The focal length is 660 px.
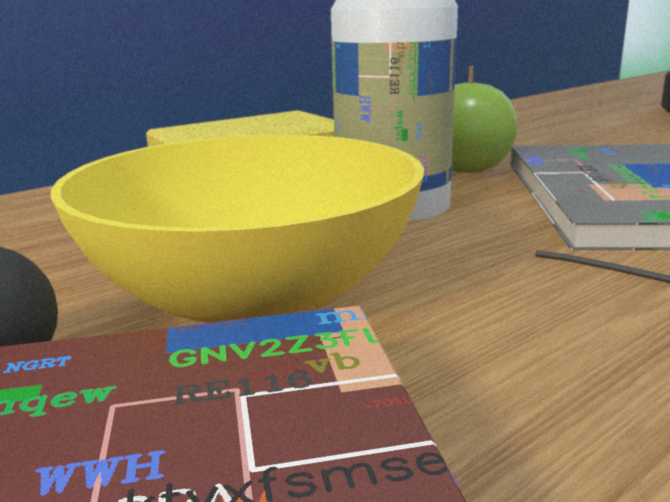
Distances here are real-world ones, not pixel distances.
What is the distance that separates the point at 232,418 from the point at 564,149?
340 mm

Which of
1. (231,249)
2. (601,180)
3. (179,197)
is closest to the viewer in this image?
(231,249)

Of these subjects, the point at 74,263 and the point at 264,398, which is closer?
the point at 264,398

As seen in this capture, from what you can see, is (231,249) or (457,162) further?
(457,162)

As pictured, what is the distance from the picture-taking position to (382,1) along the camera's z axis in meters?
0.300

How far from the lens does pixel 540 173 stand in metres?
0.366

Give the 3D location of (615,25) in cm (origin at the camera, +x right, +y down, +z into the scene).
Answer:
(49.9, -40.1, 117.0)

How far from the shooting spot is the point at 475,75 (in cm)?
96.9

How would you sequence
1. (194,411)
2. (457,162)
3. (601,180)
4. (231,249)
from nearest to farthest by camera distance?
(194,411)
(231,249)
(601,180)
(457,162)

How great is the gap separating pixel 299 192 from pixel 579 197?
137mm

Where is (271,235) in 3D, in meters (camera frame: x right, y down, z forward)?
(-0.018, -0.004, 0.186)

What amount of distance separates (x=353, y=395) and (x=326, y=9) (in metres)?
0.700

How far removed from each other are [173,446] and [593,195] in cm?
25.9

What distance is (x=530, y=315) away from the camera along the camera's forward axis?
0.235 meters

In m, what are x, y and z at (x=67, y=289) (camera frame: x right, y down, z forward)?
(-0.109, 0.016, 0.269)

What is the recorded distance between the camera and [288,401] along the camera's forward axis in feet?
0.481

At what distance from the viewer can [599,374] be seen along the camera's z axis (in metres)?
0.199

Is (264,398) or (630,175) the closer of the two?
(264,398)

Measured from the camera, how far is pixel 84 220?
0.197 meters

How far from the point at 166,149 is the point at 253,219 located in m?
0.049

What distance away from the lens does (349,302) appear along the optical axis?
0.250 metres

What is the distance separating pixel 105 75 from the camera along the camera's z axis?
0.633 m

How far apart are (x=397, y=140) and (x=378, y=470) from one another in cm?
21.9
